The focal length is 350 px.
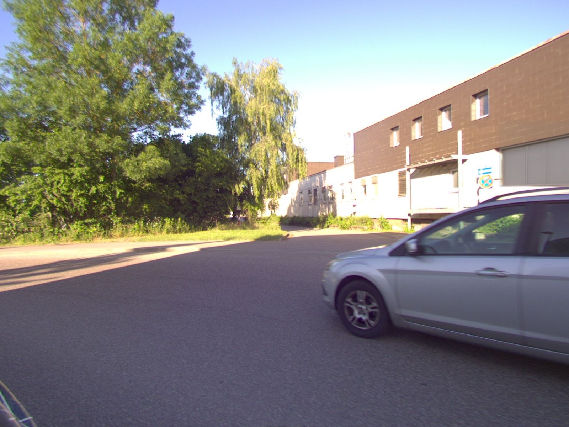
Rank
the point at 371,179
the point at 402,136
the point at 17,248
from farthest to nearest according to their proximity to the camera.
the point at 371,179
the point at 402,136
the point at 17,248

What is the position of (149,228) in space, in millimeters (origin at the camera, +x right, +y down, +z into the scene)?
(-7670, 817, 20083)

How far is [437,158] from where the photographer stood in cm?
1983

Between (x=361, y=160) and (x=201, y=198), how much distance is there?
12737 millimetres

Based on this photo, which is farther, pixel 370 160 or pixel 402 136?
pixel 370 160

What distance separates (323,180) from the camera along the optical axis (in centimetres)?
3573

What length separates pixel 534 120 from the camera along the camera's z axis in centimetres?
1450

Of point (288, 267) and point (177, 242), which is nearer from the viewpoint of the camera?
point (288, 267)

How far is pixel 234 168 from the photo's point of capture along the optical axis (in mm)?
24714

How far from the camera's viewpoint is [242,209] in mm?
25675

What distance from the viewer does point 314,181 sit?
3791 cm

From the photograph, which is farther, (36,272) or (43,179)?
(43,179)

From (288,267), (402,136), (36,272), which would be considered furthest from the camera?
(402,136)

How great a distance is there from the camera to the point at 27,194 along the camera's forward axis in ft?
54.9

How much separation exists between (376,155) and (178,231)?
1481cm

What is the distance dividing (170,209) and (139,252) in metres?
9.72

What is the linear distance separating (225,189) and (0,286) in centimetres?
1666

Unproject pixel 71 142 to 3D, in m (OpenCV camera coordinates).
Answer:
(-9.53, -3.07, 15.69)

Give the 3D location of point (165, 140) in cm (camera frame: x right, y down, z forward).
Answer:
(-757, -451, 2235)

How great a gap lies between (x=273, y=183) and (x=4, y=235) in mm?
17120

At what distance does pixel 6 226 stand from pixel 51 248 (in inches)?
157

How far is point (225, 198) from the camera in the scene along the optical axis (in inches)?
953

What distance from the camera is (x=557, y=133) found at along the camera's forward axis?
1358 centimetres
